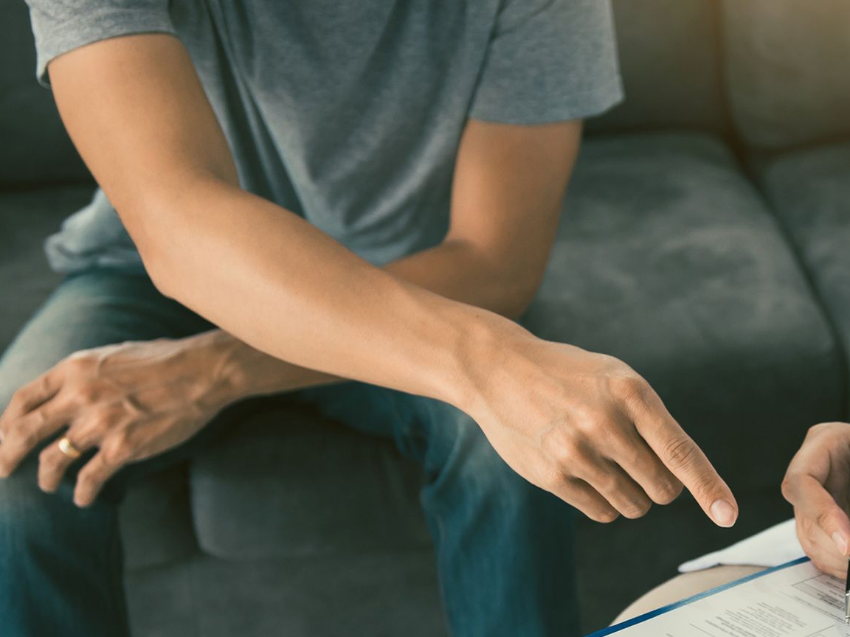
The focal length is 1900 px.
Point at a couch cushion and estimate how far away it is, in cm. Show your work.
Pixel: (600, 293)
Opposite edges: (198, 530), (793, 258)
Size in pixels = √((793 - 198)² + (530 - 258)²) = 654 px
Physical size ≈ 53.6 cm
Depth = focal length · physical size / size in pixels = 1900 · 53.6 / 654 = 155.7 cm
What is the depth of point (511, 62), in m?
1.424
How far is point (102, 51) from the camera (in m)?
1.253
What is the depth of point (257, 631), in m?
1.585
